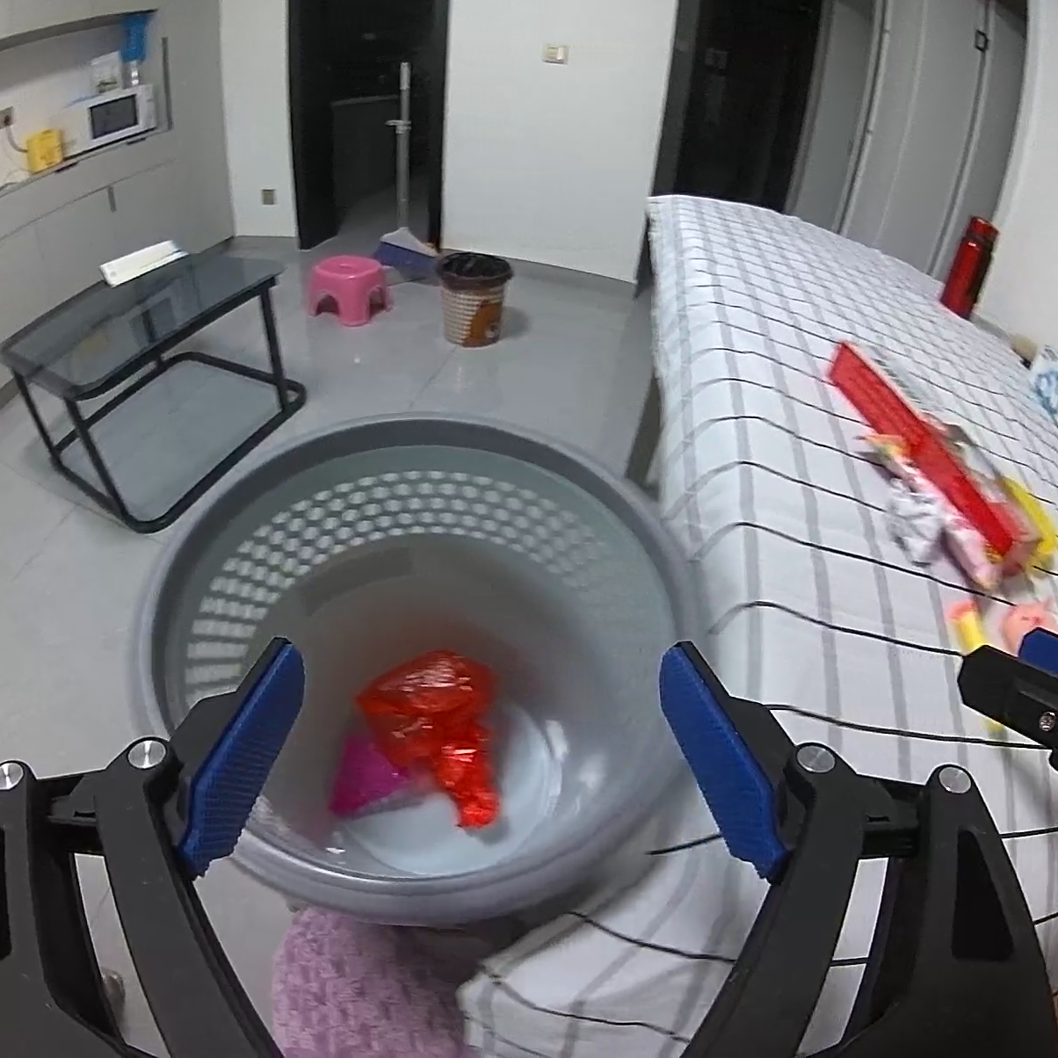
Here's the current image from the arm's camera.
| depth at the crumpled red plastic wrapper at (439, 721) | 37cm |
| camera range to the brown-lined woven bin at (474, 297) | 167cm |
| width of the brown-lined woven bin at (474, 297) | 21cm |
| the pink plastic stool at (349, 286) distance from lens | 180cm |
